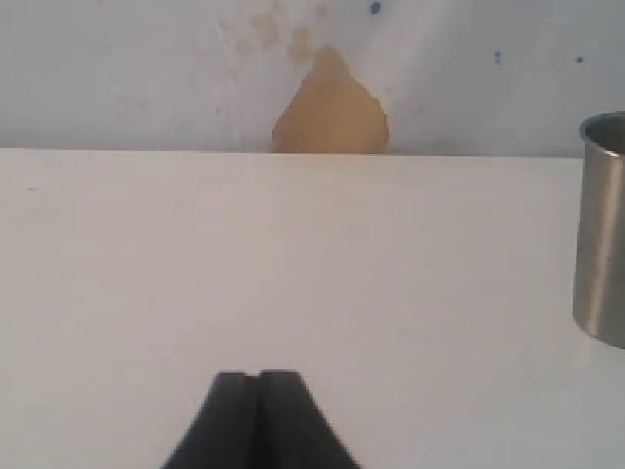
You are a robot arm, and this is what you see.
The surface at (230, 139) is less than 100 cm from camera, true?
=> Yes
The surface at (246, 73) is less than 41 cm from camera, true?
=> No
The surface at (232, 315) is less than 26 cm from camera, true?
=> No
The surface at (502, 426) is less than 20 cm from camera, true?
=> No
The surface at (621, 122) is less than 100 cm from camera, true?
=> Yes
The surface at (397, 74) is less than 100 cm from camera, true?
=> Yes
